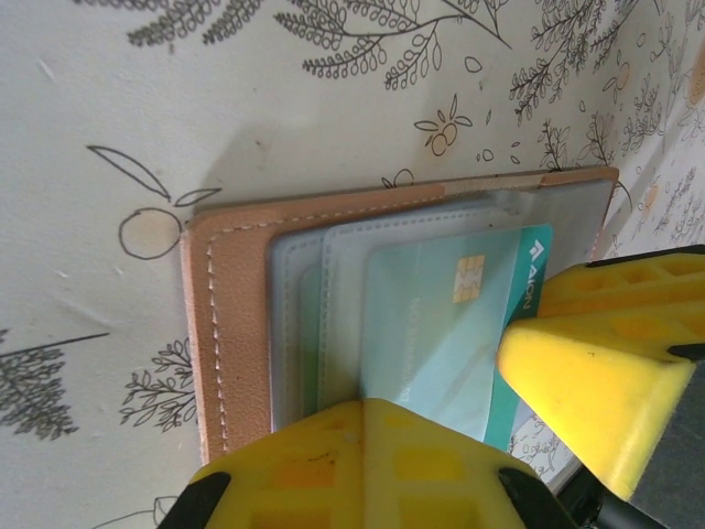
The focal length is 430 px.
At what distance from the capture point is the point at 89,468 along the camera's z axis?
0.223ft

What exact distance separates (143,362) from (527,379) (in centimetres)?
8.7

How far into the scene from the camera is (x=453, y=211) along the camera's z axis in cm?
9.3

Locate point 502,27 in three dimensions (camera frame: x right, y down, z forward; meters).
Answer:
(0.033, -0.054, 0.097)

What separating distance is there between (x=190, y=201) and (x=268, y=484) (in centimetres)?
4.3

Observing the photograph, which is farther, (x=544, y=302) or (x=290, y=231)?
(x=544, y=302)

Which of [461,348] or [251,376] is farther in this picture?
[461,348]

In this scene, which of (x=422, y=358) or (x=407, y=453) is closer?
(x=407, y=453)

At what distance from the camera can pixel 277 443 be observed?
0.07m

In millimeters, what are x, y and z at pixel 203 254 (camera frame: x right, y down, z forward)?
(-24, -2, 66)

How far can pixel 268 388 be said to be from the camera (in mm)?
81

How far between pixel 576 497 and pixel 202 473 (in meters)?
0.37

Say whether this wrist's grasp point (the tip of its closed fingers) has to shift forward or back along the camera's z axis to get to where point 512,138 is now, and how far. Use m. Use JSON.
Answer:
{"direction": "forward", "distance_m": 0.021}

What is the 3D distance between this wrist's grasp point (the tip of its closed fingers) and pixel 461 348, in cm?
3.1

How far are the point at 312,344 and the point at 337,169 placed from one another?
0.03 meters

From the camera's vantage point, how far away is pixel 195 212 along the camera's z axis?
0.07 meters

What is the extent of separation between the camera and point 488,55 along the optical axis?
0.10 m

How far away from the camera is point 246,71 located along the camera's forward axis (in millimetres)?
63

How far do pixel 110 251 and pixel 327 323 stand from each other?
39mm

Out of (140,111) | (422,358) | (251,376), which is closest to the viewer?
(140,111)

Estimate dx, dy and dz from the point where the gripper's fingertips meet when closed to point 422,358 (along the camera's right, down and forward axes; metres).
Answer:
(0.014, -0.013, 0.006)

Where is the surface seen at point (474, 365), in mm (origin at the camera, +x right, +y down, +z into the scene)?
(31, 26, 112)

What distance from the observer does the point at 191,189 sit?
0.209 ft

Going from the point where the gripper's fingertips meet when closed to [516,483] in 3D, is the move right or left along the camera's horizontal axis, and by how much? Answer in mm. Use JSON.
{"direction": "right", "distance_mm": 20}

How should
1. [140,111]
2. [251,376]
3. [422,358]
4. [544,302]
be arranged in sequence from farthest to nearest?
[544,302], [422,358], [251,376], [140,111]

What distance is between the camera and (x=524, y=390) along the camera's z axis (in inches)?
4.27
